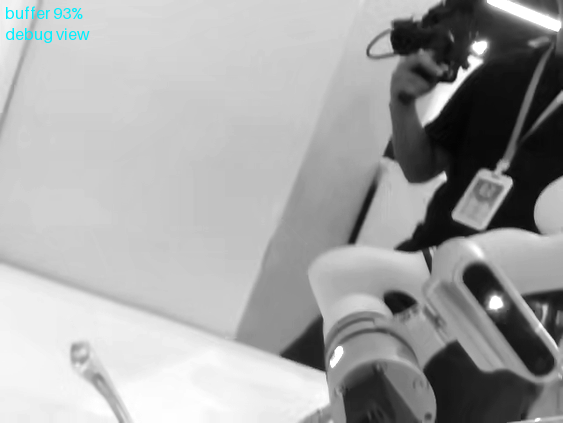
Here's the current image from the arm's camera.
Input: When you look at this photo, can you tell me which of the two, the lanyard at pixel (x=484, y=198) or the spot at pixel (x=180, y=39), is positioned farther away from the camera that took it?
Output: the lanyard at pixel (x=484, y=198)
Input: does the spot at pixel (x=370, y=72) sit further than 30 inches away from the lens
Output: yep
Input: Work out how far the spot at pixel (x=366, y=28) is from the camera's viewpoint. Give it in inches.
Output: 61.3 inches
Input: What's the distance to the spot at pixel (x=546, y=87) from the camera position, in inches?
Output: 35.2 inches
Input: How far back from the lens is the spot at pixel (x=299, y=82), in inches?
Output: 28.1 inches
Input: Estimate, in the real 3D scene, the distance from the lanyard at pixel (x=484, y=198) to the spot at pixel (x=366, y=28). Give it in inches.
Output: 32.2 inches
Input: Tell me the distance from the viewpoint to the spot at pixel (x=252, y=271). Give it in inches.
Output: 29.7 inches
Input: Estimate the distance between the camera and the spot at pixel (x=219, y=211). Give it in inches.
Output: 29.1 inches
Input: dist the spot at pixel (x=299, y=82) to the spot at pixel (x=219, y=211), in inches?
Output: 8.1 inches
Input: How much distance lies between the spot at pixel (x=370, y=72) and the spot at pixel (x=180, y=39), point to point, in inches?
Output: 36.7 inches
